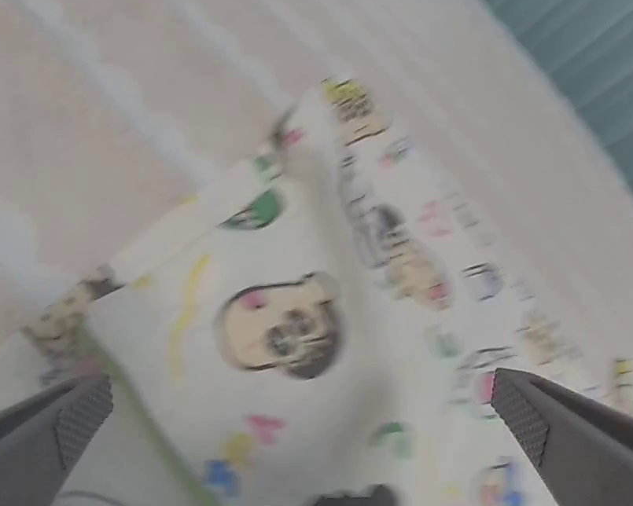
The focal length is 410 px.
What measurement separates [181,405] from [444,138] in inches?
10.84

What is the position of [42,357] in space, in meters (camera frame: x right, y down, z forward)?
(-0.073, 0.030, 0.097)

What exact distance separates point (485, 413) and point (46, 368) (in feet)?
0.619

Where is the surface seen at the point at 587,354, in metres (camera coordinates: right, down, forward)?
(0.232, 0.095, 0.318)

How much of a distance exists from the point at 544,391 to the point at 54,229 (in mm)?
139

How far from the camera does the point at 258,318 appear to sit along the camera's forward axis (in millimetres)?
140

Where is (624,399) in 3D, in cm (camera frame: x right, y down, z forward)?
(29.7, 15.4, 34.1)

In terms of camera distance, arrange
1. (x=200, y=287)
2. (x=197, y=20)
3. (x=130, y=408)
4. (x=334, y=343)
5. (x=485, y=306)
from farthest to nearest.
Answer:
1. (x=485, y=306)
2. (x=197, y=20)
3. (x=334, y=343)
4. (x=200, y=287)
5. (x=130, y=408)

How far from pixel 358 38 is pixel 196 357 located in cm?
27.8

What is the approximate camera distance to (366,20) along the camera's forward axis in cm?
32.6

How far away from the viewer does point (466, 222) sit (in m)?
0.267

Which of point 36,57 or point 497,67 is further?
point 497,67

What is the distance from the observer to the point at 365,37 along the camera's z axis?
1.006 feet

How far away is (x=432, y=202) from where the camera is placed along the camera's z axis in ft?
0.810

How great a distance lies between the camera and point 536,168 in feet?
1.461

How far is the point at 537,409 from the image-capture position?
82mm

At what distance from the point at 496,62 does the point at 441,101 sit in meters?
0.349

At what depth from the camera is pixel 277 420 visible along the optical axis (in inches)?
5.03

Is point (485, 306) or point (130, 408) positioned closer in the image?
point (130, 408)

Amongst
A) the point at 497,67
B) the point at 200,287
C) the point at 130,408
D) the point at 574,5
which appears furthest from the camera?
the point at 574,5

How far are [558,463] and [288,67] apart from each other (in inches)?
8.74

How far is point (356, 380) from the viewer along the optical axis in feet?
0.505

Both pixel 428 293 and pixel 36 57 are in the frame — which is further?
pixel 428 293
